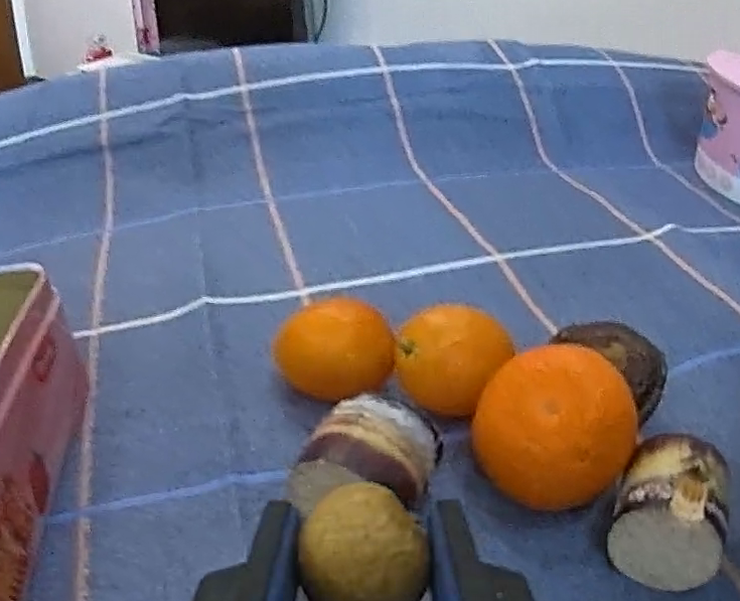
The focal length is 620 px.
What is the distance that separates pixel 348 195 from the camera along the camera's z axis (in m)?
0.330

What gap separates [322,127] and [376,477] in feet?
0.877

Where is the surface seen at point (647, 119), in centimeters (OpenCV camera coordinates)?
(20.2, -13.6, 40.6)

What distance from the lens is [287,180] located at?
13.48 inches

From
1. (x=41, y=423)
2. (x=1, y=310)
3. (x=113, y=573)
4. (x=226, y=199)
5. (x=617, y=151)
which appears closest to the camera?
(x=113, y=573)

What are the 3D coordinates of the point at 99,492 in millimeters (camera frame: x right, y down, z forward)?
(-83, 57, 169)

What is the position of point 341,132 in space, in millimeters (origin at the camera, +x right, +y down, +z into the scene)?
(-17, -102, 364)

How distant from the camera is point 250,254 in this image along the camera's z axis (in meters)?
0.281

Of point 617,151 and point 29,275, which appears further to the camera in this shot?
point 617,151

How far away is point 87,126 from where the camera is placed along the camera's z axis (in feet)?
1.108

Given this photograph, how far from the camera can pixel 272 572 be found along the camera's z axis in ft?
0.295

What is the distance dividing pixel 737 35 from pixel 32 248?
43.69 inches

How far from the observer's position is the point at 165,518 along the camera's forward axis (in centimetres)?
16.2

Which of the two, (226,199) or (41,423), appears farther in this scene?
(226,199)

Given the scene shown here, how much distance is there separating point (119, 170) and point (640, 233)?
0.957 ft

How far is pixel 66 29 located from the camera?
2973mm

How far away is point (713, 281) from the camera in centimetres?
26.0

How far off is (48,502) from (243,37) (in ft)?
5.679

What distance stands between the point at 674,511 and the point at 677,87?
39.1 centimetres

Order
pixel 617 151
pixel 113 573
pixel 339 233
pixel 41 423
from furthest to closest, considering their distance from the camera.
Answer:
1. pixel 617 151
2. pixel 339 233
3. pixel 41 423
4. pixel 113 573

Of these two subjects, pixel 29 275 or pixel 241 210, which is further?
pixel 241 210

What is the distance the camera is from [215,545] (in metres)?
0.155

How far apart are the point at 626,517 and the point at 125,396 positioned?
168 millimetres
